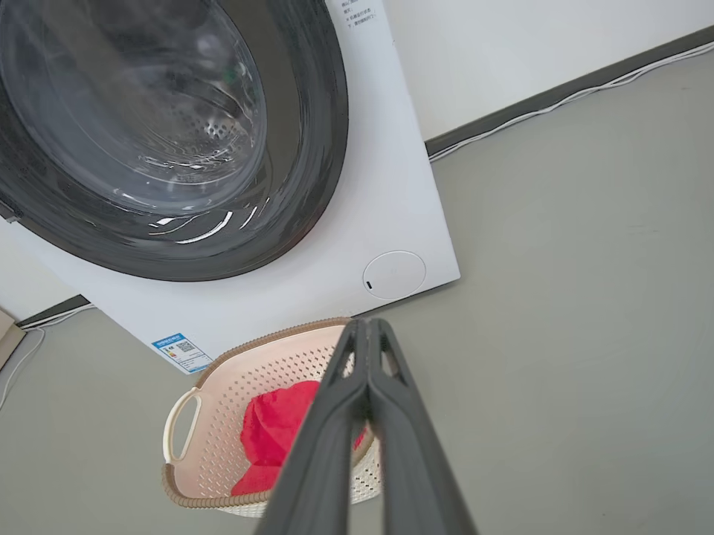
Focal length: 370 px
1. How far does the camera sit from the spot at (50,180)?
About 0.516 m.
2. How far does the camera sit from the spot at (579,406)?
About 0.469 m.
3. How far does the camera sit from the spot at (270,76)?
About 0.451 m.
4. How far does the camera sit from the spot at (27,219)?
About 0.524 m.
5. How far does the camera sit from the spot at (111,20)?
About 0.437 m.
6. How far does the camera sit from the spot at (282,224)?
About 0.555 m.
